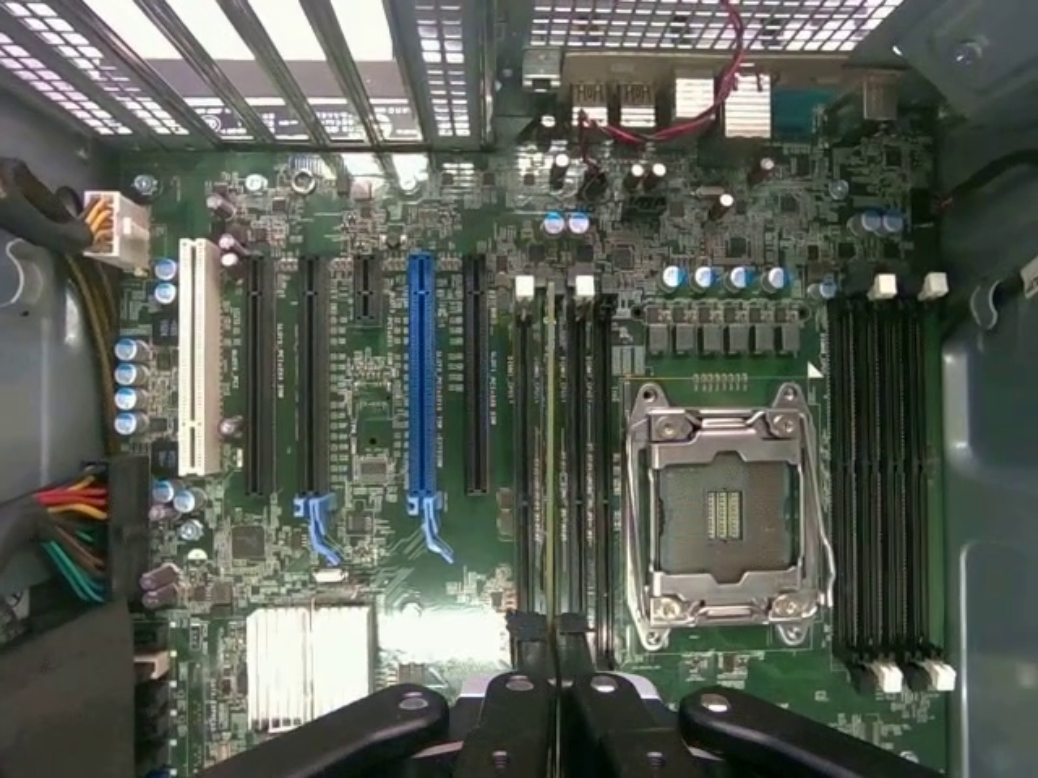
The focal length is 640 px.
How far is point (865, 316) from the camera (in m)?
0.25
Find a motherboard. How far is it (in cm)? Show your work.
Pixel: (451, 396)
Opposite edges: (152, 460), (940, 443)
Span in the image = √((940 - 152)² + (460 - 443)²) = 788 px
Actual span ≈ 30.5 cm
Distance = focal length × actual span / span in the image = 640 × 30.5 / 788 = 24.8 cm
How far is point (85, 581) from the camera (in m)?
0.21
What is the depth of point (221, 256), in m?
0.24
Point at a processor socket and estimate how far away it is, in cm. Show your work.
Pixel: (725, 542)
Opposite edges: (723, 409), (731, 625)
Span in the image = √((731 - 723)² + (625 - 409)²) = 216 px
Actual span ≈ 8.3 cm
Distance = focal length × actual span / span in the image = 640 × 8.3 / 216 = 24.6 cm
